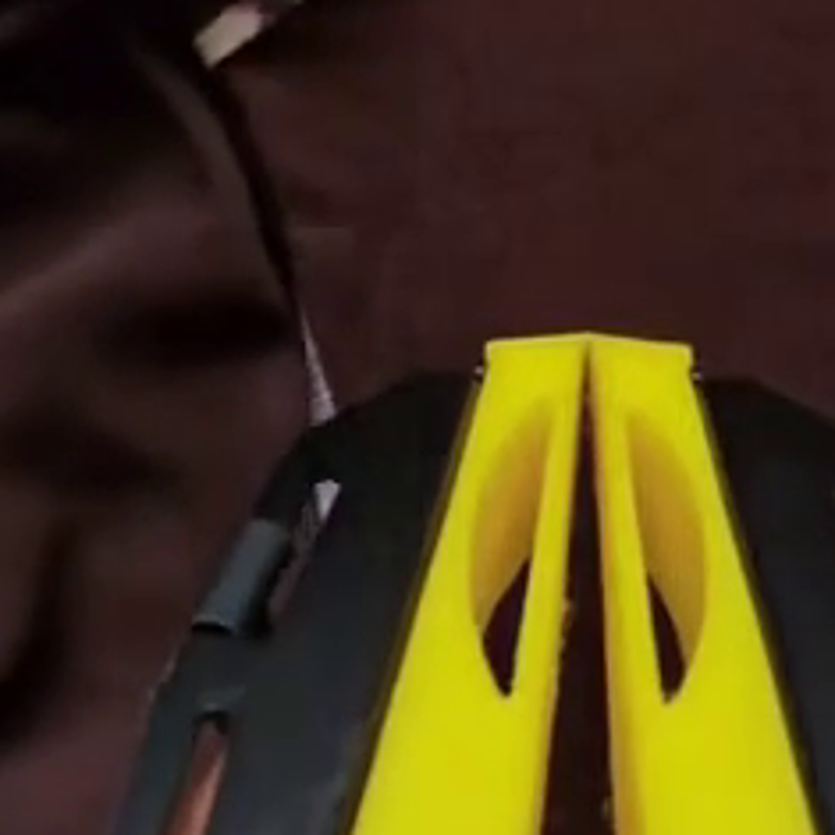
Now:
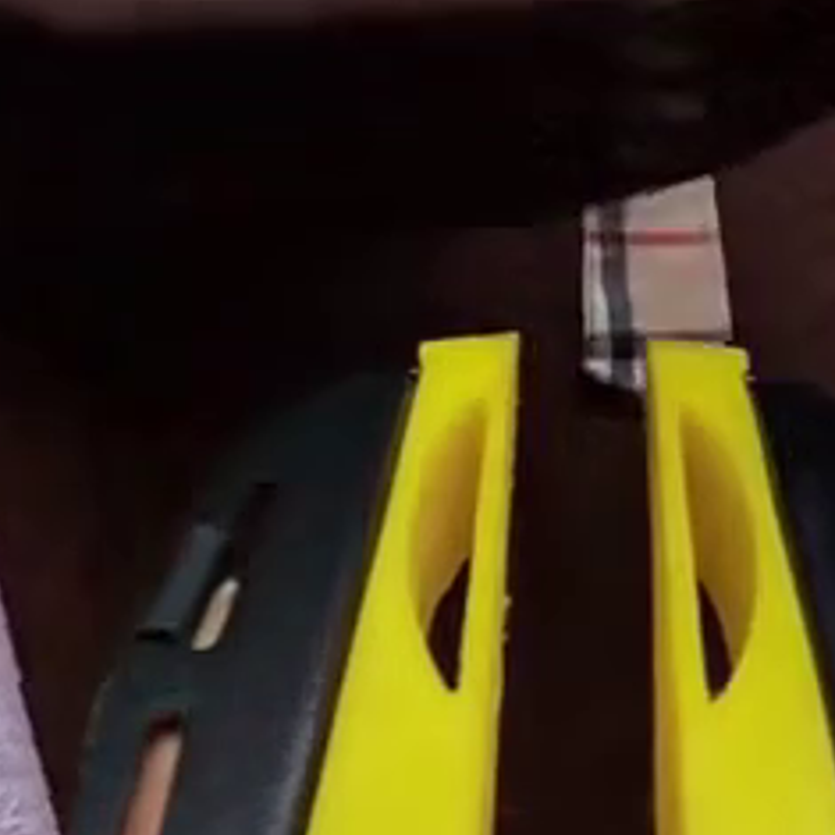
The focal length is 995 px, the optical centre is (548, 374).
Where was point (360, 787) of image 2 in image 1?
moved
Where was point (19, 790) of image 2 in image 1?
hidden
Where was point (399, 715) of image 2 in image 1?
moved
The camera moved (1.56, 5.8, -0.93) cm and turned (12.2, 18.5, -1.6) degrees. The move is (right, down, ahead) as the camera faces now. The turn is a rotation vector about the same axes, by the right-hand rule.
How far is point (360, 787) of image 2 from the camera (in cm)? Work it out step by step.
Match in image 1: it moved, so can't triangulate
Depth ≈ 7.2 cm
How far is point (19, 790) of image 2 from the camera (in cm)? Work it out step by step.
Match in image 1: hidden, so can't triangulate
Depth ≈ 20.1 cm
